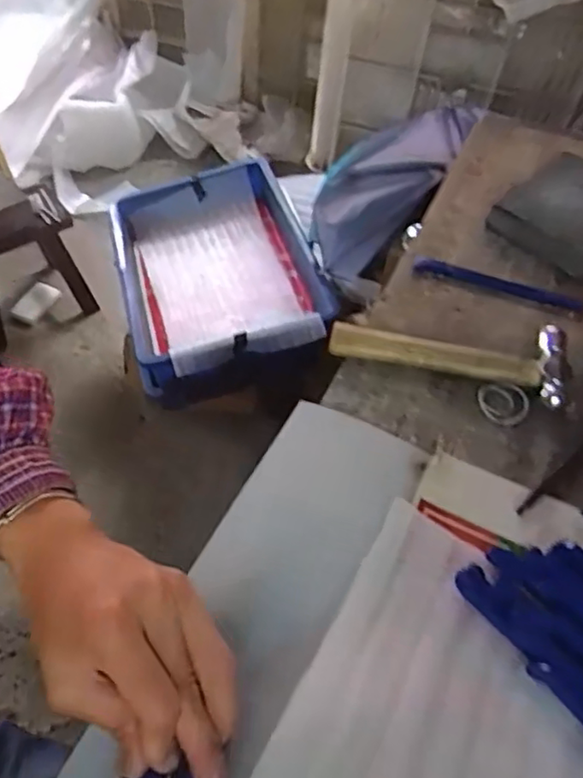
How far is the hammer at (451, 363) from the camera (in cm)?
43.3
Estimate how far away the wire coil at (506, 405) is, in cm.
41.5
